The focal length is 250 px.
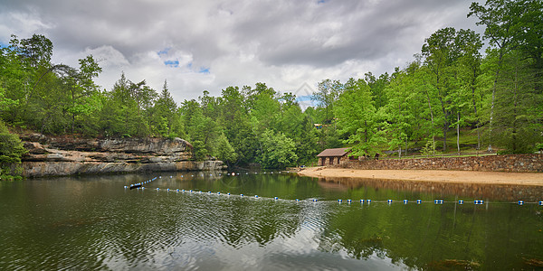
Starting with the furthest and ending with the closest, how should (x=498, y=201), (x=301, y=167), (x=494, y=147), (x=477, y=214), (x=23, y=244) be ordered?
(x=301, y=167) > (x=494, y=147) > (x=498, y=201) > (x=477, y=214) > (x=23, y=244)

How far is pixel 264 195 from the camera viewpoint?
2691cm

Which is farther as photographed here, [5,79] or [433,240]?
[5,79]

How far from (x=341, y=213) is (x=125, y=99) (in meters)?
66.3

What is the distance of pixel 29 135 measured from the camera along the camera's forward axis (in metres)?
43.0

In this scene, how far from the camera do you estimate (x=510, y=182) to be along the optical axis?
28875 millimetres

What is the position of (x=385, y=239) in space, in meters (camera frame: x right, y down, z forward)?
(5.76, 5.26, 12.69)

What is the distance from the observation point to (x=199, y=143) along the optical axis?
67250 mm

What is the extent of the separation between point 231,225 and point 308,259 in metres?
6.63

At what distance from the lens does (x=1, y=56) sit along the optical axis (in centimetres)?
4622

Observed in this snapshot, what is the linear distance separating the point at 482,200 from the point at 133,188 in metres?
36.6

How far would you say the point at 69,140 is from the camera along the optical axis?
4872 cm

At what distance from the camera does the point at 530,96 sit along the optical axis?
3052 centimetres

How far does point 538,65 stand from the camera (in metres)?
37.1

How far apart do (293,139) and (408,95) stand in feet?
111

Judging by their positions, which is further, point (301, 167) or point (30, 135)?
point (301, 167)

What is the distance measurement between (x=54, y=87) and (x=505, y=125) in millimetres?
74241

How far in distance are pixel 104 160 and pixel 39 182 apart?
16640 millimetres

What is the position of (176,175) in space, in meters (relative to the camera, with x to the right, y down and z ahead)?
(-20.12, 8.49, 53.12)

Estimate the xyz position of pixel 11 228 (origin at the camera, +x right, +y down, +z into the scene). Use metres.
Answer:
(-14.76, 5.31, 14.30)

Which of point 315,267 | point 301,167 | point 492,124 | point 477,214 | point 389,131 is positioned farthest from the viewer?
point 301,167

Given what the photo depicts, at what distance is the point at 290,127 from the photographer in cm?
7844
